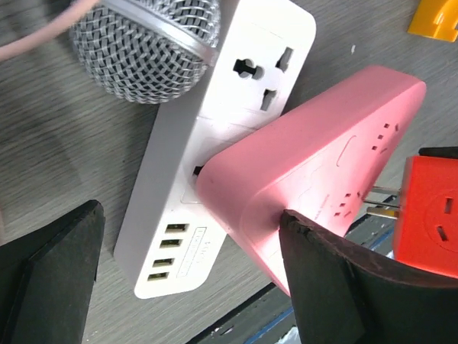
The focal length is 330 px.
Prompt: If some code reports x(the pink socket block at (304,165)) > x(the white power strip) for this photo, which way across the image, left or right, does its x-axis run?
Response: Right.

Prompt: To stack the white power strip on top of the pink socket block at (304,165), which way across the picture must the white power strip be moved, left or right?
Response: Right.

